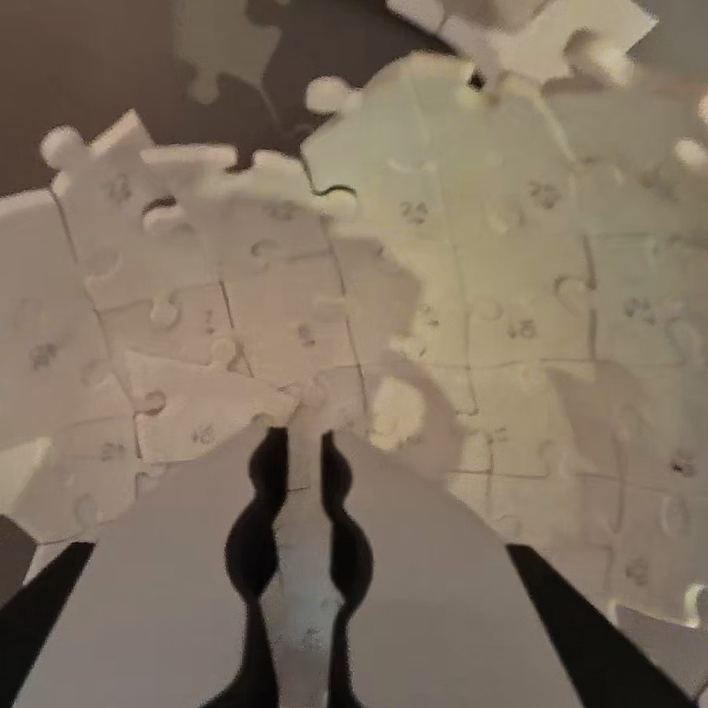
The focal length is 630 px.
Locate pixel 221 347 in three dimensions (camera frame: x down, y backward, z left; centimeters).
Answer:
(0.0, -12.4, 2.6)

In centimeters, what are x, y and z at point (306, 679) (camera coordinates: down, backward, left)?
(7.3, -13.0, 1.0)

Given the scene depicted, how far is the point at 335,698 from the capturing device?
66mm

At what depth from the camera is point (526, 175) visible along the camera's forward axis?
0.304ft

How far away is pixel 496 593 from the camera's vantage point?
83 mm

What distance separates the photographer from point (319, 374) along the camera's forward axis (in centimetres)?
13.1

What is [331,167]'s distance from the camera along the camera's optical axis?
4.18 inches

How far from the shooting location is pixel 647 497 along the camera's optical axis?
10.3 cm

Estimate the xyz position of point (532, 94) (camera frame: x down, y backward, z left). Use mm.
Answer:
(-29, -83, -20)

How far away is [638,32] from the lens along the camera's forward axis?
0.135 meters

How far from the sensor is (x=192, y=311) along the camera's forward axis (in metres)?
0.117

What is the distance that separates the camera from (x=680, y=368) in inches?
3.59
